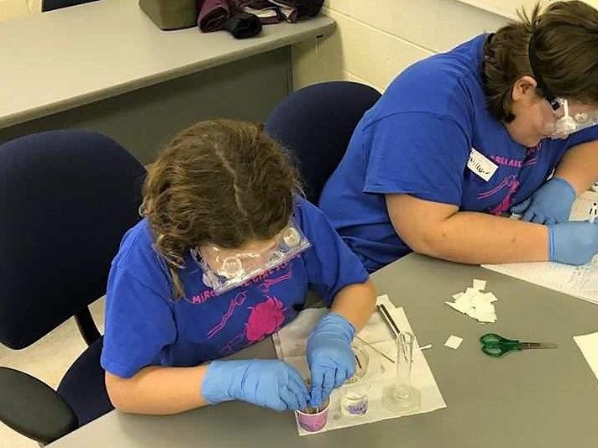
Q: Please, the length of the scissors, in cm? Round it.
A: about 13 centimetres
